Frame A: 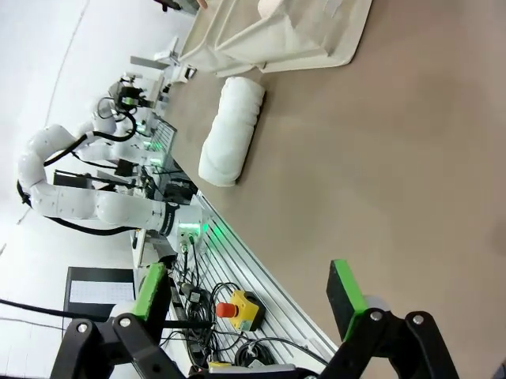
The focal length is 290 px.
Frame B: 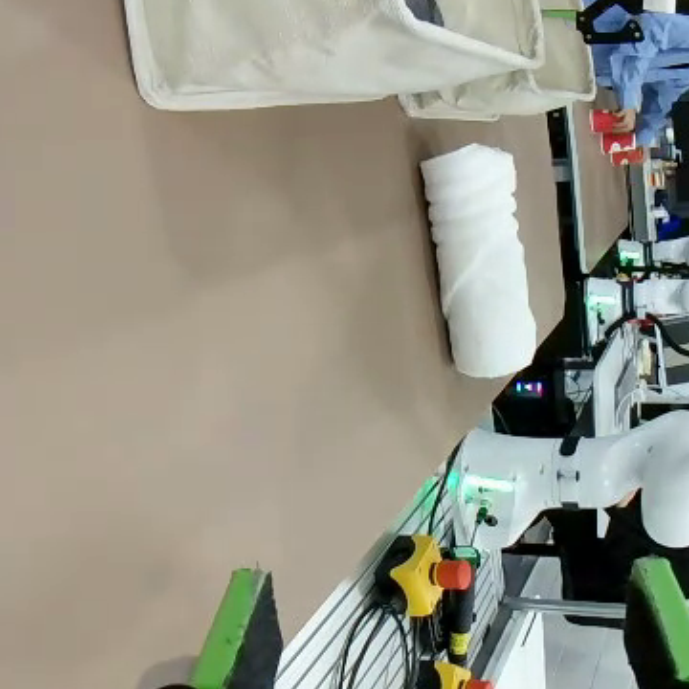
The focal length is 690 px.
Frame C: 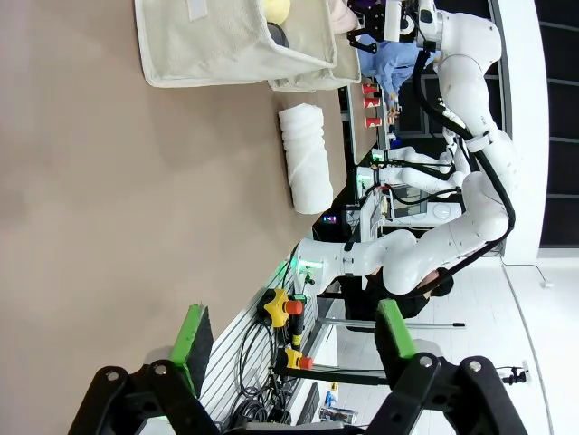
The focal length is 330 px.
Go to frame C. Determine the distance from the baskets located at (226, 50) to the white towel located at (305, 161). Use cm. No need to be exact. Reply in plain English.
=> 35cm
